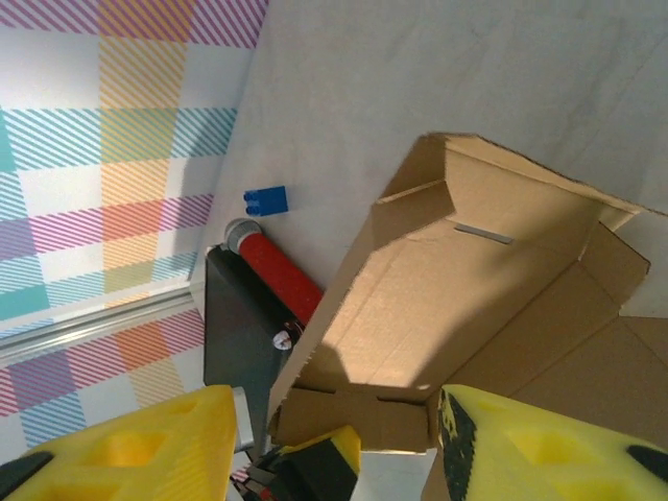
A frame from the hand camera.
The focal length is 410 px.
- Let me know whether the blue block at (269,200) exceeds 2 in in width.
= no
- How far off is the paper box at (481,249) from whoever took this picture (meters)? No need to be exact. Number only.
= 0.23
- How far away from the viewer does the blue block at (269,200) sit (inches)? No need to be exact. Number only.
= 19
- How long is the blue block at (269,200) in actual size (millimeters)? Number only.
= 47
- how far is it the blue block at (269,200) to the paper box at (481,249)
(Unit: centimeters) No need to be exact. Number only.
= 30
